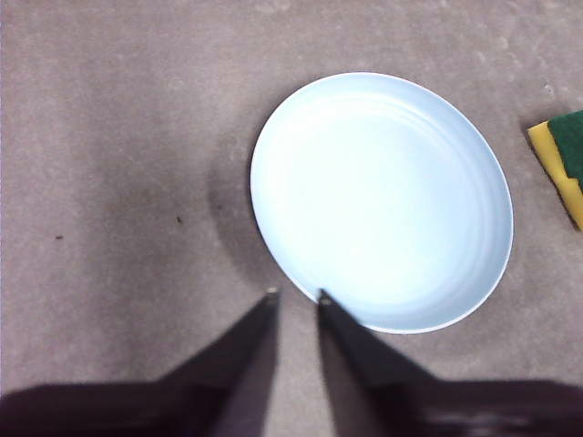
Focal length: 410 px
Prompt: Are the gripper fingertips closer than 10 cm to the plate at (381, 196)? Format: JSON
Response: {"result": false}

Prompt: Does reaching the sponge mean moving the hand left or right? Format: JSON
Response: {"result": "right"}

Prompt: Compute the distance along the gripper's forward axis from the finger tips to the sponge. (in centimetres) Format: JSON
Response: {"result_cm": 24.6}

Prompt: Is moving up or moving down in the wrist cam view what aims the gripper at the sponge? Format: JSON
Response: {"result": "up"}

